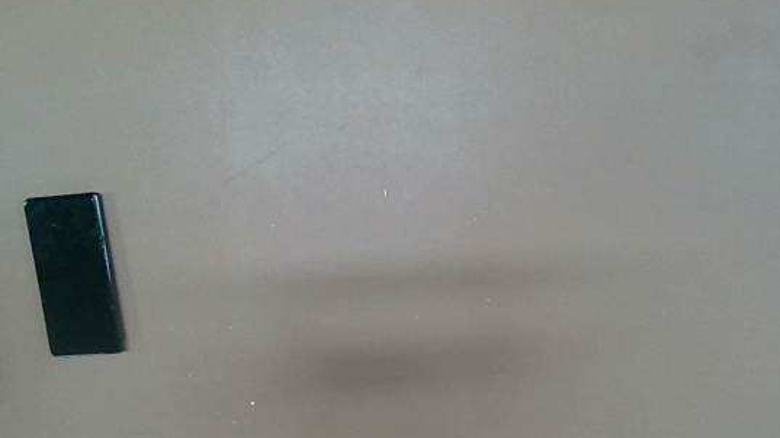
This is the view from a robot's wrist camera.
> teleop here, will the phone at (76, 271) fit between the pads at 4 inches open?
Yes
